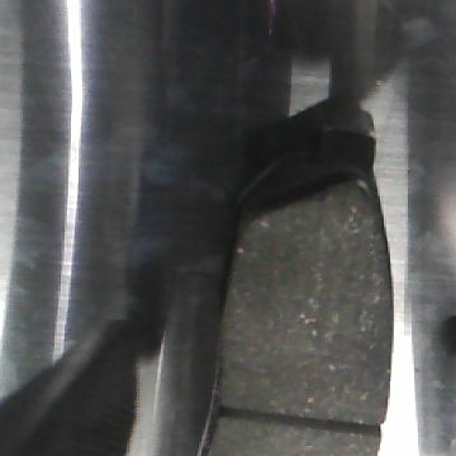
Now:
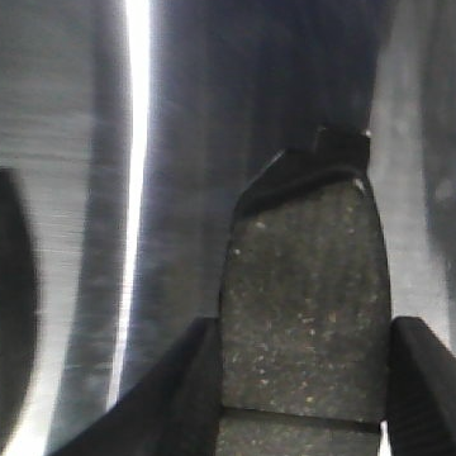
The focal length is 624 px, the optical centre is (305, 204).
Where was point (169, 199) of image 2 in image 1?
[26, 151]
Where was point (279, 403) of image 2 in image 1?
moved
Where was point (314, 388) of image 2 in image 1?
moved
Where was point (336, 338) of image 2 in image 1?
moved
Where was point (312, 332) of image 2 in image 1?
moved
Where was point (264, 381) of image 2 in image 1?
moved
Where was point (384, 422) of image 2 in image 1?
on the gripper
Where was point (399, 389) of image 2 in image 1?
on the gripper
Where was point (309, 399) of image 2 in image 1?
moved
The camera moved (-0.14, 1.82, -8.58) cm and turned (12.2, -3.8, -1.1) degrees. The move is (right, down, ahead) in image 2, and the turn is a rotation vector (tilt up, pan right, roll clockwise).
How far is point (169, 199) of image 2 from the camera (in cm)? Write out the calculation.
Match in image 1: (26, 151)
Lens distortion: small
Corrected for the turn = (26, 151) rotated by (-12.2, 3.8, 1.1) degrees = (73, 279)
Parallax in x = 73 − 169 = -96 px
Pixels from centre = 73 − 305 = -232 px
Depth = (focal length × move right − pixels from centre × move ahead) / parallax = (624 × (-0.14) − (-232) × (-8.58)) / (-96) = (-87.36 − 1990.56) / (-96) = -2077.92 / (-96) = 21.6 cm
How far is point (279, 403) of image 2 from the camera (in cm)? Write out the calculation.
Match in image 1: it moved, so can't triangulate
Depth by eye ≈ 11.4 cm
